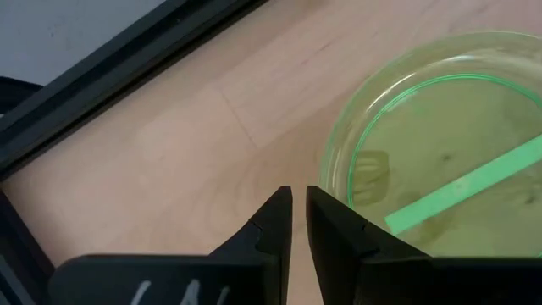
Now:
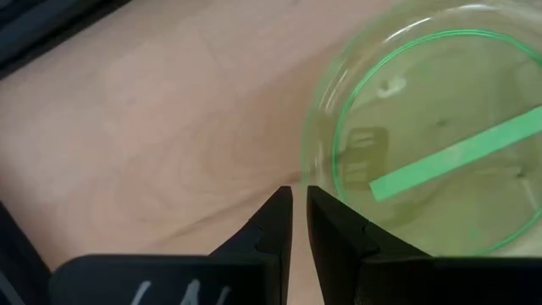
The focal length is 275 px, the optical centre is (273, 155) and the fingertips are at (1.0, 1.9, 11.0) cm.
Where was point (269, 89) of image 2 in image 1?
[285, 139]
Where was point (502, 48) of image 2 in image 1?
[497, 89]
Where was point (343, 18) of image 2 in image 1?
[349, 70]
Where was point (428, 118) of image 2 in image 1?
[432, 153]
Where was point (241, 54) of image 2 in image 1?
[259, 110]
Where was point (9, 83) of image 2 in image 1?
[56, 151]
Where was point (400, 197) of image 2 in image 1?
[413, 231]
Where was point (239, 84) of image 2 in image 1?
[257, 137]
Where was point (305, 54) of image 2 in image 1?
[317, 105]
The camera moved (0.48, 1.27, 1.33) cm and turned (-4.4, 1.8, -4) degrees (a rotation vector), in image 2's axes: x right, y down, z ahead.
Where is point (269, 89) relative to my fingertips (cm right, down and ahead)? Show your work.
Match in image 1: (285, 139)
Lens distortion: small
With the camera's turn undone = (285, 139) rotated by (4.4, -1.8, 4) degrees = (278, 118)
Parallax in y = 118 - 89 = 29 px
Pixels from centre = 118 - 155 = -37 px
Depth = (focal length · move down - pixels from centre · move ahead) / parallax = (275 · 1.27 - (-37) · 1.33) / 29 = (349.25 - (-49.21)) / 29 = 398.46 / 29 = 13.7 cm
Right of the camera = (x - centre x) · depth / focal length = (269 - 273) · 13.7 / 275 = -0.2 cm
Down from the camera = (y - centre y) · depth / focal length = (89 - 155) · 13.7 / 275 = -3.3 cm
Offset = (right, down, depth) - fingertips = (-0.2, -3.3, 13.7) - (1.0, 1.9, 11.0) = (-1.2, -5.2, 2.7) cm
Between the fingers? no
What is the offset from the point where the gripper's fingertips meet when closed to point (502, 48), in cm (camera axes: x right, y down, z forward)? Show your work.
Match in image 1: (497, 89)
Lens distortion: small
With the camera's turn undone = (497, 89) rotated by (4.4, -1.8, 4) degrees = (492, 84)
Parallax in y = 84 - 48 = 36 px
Pixels from centre = 84 - 155 = -71 px
Depth = (focal length · move down - pixels from centre · move ahead) / parallax = (275 · 1.27 - (-71) · 1.33) / 36 = (349.25 - (-94.43)) / 36 = 443.68 / 36 = 12.3 cm
Right of the camera ≈ 10.4 cm
Down from the camera ≈ -4.8 cm
Offset = (right, down, depth) - fingertips = (10.4, -4.8, 12.3) - (1.0, 1.9, 11.0) = (9.4, -6.7, 1.3) cm
Between the fingers? no
